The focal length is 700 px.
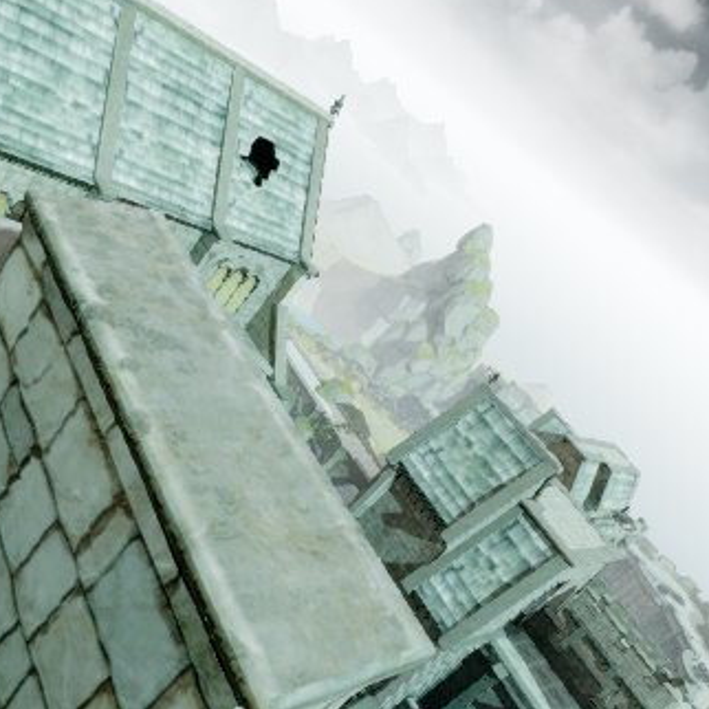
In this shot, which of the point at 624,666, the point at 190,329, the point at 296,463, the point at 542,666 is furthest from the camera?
the point at 624,666

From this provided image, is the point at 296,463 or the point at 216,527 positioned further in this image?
the point at 296,463

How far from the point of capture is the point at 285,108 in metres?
33.8

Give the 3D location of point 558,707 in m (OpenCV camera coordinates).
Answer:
(9.41, 16.71, 34.27)

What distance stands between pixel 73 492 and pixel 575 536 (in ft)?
116

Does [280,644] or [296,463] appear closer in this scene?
[280,644]

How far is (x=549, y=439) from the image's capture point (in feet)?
192

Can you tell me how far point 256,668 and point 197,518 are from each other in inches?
18.6

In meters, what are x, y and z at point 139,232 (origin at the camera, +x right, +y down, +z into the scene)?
(-1.01, -0.57, 3.18)

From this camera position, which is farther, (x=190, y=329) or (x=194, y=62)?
(x=194, y=62)

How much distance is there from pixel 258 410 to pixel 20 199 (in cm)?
2589

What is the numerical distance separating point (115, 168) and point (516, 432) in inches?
849

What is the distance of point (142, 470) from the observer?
2.20 meters

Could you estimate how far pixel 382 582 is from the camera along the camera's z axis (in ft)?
7.48

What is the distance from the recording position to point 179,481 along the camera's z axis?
2145 mm

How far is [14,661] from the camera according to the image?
8.27 ft

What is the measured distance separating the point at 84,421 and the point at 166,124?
28.6 meters

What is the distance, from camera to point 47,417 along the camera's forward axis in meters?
2.65

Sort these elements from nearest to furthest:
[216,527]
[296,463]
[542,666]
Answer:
[216,527] < [296,463] < [542,666]

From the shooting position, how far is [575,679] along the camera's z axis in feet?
118

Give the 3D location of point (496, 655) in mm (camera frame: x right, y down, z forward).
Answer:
(6588, 14381, 34410)

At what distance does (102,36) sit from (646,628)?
272 feet

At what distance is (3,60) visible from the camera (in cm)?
2311
